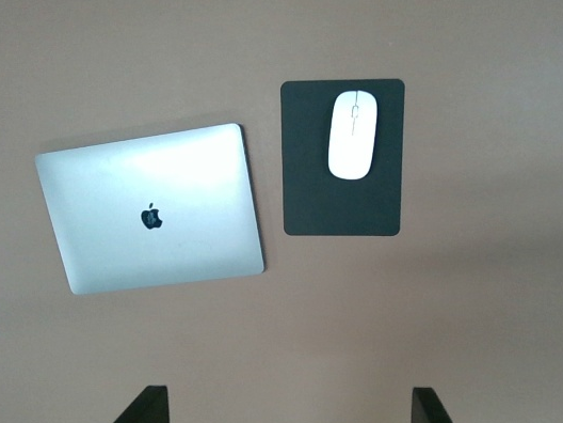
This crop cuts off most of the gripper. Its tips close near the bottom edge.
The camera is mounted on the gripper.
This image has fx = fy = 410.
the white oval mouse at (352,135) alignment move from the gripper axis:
6 centimetres to the right, then 18 centimetres up
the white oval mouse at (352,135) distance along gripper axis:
39 centimetres
